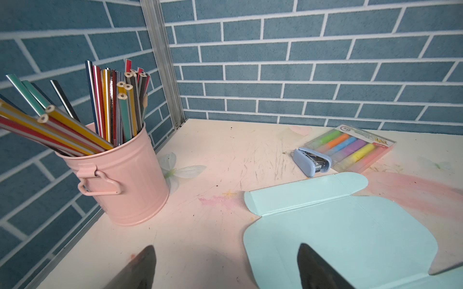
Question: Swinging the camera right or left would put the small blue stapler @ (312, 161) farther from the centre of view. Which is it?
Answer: left

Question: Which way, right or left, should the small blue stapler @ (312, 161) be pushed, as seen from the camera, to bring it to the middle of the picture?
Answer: left

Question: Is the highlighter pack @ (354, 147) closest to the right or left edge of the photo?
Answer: right

